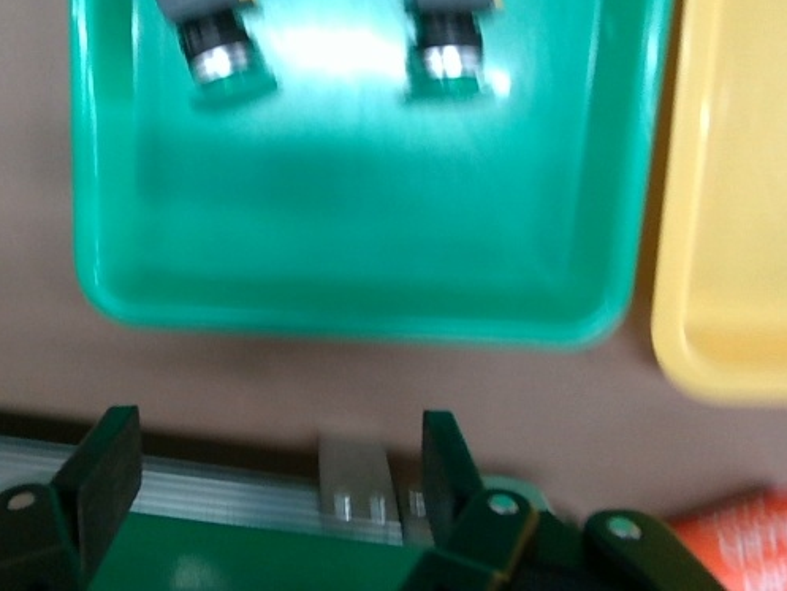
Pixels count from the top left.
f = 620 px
Question: How do I reposition the tool tip sideways and up or down so it's aimed at the green tray located at (x=338, y=206)? Answer in millimetres.
Answer: I'd say 18 mm to the right and 48 mm up.

Question: What's the sideways correction so the jaws line up with the yellow tray located at (x=741, y=278)? Answer in millimetres.
Answer: Best guess: 215 mm to the right.

Question: Would the green tray located at (x=338, y=206) remain out ahead of the end effector after it moves 240 mm forward?
Answer: no

